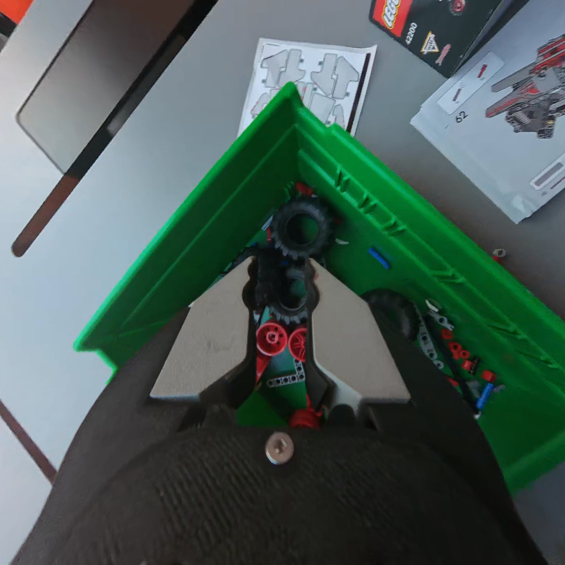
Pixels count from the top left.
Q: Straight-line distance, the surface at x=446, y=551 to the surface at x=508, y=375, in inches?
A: roughly 9.3 inches
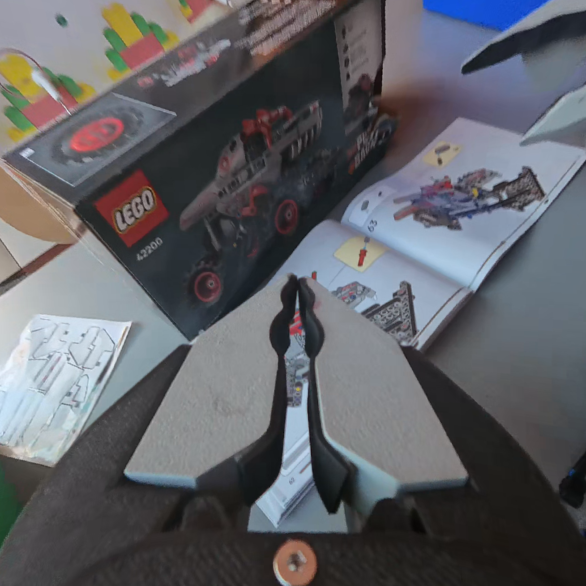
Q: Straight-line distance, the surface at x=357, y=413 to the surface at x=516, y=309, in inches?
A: roughly 8.7 inches
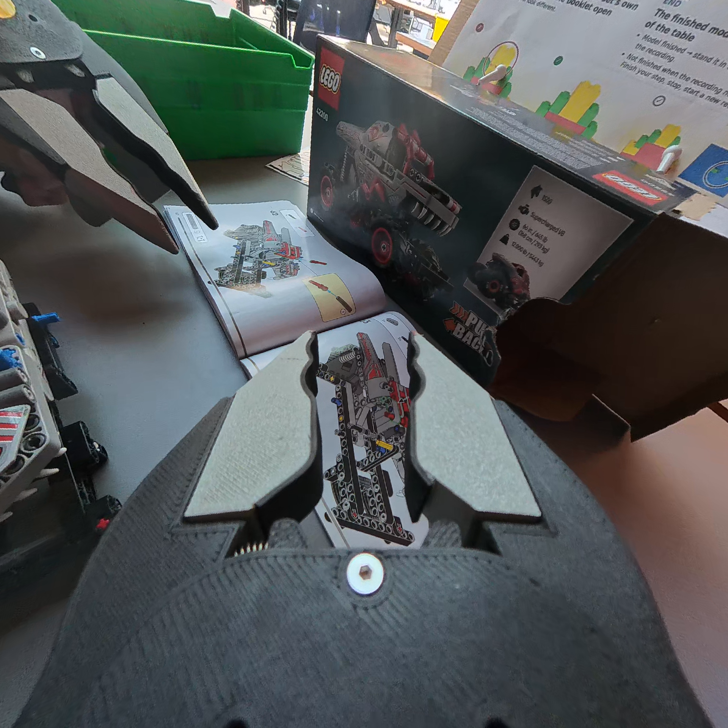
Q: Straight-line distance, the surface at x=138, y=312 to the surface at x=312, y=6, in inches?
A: roughly 72.7 inches
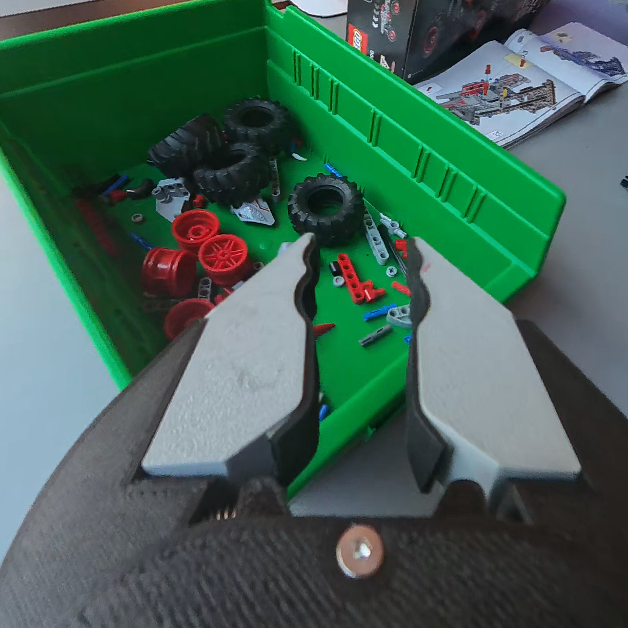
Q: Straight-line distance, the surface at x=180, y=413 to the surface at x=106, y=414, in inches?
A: roughly 0.5 inches
